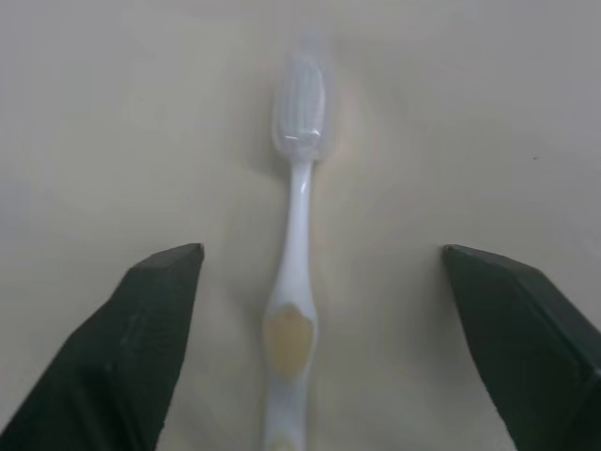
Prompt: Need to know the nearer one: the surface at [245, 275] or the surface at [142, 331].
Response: surface at [142, 331]

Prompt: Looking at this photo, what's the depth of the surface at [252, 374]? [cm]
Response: 10.1

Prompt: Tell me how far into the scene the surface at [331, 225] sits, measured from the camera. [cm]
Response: 10.6

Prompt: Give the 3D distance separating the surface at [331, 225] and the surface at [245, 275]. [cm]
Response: 2.8

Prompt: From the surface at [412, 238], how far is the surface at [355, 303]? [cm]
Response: 2.3

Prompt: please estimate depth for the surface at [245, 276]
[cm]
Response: 10.6

